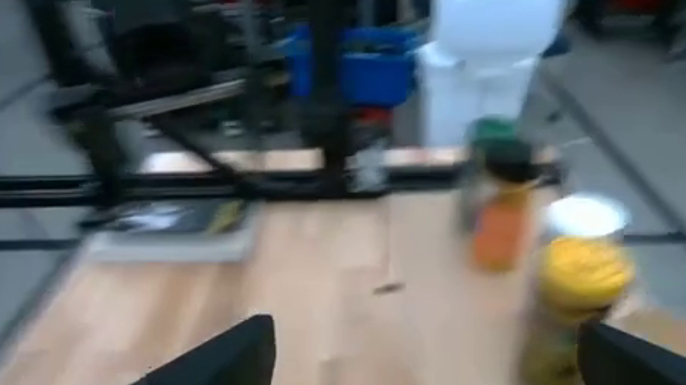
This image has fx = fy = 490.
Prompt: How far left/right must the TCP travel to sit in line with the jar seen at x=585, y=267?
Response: 0.100 metres to the right

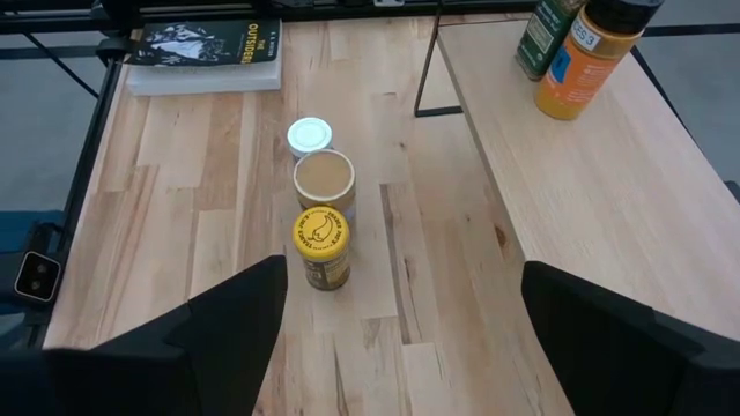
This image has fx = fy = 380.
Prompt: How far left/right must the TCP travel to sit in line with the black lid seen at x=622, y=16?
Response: 0.163 metres to the right

